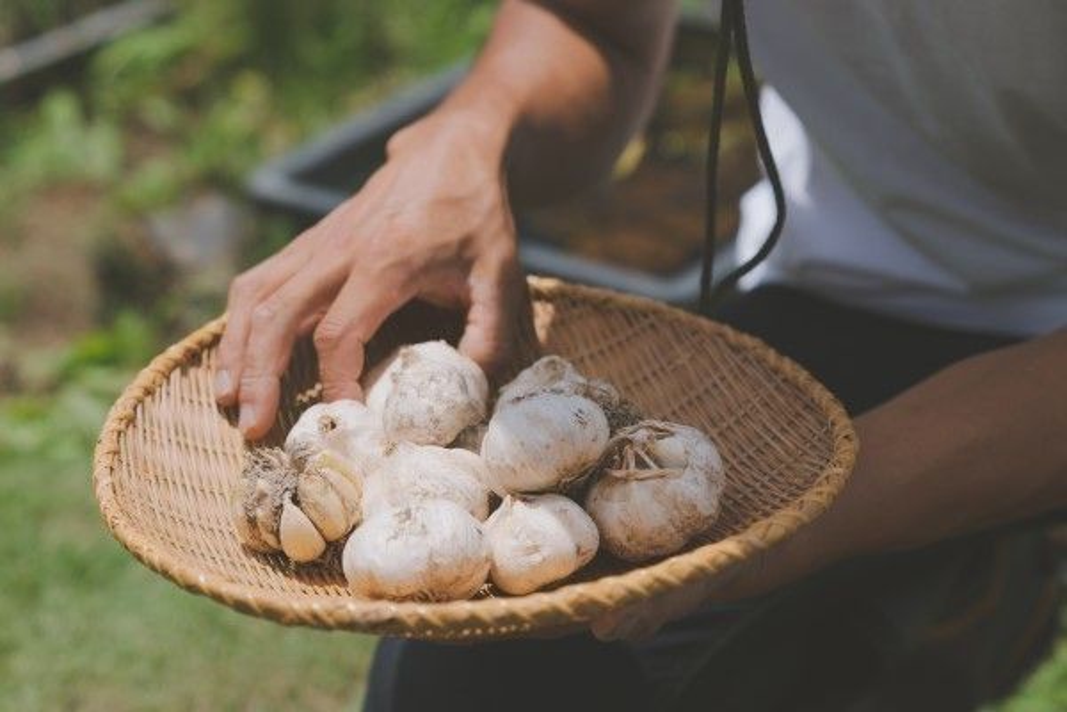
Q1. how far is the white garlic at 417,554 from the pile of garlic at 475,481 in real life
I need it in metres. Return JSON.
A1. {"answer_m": 0.08}

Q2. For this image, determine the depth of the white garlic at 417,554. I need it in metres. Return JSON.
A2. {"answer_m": 0.86}

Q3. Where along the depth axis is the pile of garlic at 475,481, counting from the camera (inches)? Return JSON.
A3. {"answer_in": 37}

